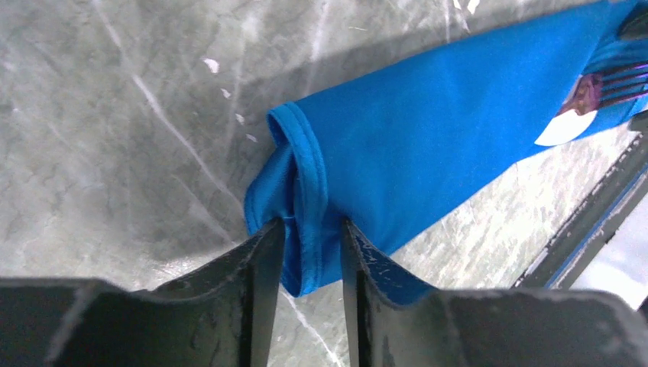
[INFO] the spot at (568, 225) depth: 0.320 metres
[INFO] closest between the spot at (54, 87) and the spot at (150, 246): The spot at (54, 87)
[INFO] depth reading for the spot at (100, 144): 0.106 metres
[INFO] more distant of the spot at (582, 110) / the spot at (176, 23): The spot at (582, 110)
